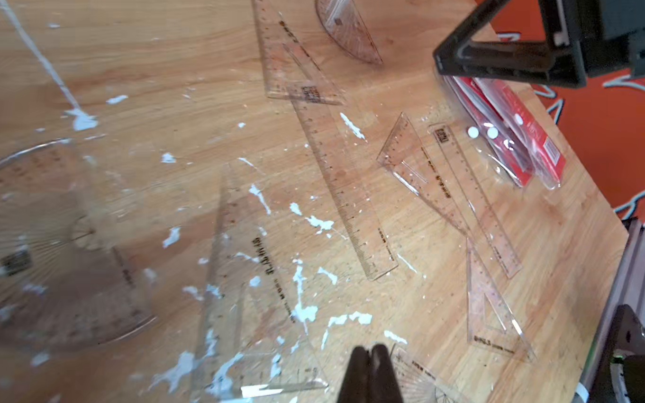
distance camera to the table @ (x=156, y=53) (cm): 22.2
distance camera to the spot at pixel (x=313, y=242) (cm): 22.1
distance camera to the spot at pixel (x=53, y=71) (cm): 19.4
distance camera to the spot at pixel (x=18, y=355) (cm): 15.3
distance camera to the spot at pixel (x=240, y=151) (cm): 22.2
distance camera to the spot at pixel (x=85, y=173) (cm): 18.4
